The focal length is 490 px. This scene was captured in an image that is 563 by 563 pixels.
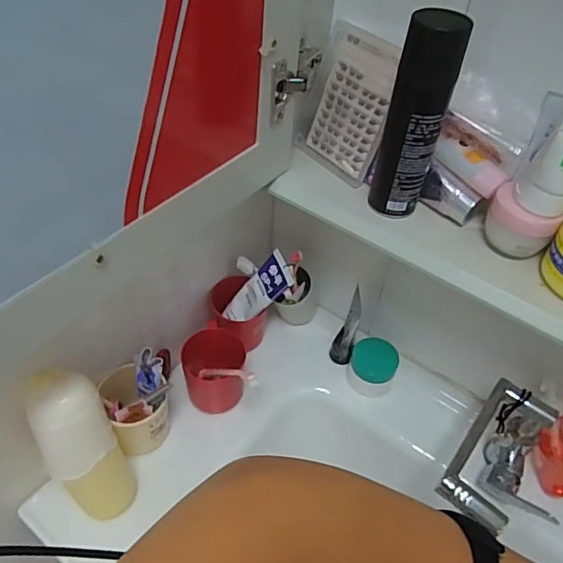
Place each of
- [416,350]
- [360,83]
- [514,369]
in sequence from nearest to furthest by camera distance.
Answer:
1. [360,83]
2. [514,369]
3. [416,350]

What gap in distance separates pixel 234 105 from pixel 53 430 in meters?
0.412

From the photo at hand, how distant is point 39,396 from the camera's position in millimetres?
506

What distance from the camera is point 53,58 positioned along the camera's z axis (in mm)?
569

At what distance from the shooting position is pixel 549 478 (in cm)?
64.4

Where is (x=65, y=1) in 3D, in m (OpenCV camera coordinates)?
(-0.238, -0.309, 0.545)

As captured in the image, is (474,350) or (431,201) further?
(474,350)

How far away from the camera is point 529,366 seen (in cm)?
65.0

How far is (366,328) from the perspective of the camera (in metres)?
0.784

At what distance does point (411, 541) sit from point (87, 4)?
62.0 centimetres

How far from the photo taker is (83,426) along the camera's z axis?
0.522m

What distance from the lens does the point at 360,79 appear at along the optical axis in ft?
1.702

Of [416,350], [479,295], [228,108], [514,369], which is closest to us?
[479,295]

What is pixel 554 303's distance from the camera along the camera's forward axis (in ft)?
1.464

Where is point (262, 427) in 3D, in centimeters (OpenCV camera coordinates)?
(-2.7, 20.9, 70.6)

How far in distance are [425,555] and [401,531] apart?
0.61 inches

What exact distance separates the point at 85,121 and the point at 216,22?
22.2cm

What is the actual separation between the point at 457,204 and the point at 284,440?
1.320 feet

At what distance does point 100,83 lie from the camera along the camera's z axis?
0.623 metres

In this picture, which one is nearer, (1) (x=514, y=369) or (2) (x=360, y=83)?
(2) (x=360, y=83)

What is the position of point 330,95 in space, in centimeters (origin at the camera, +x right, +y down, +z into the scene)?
(5.4, -20.6, 54.8)
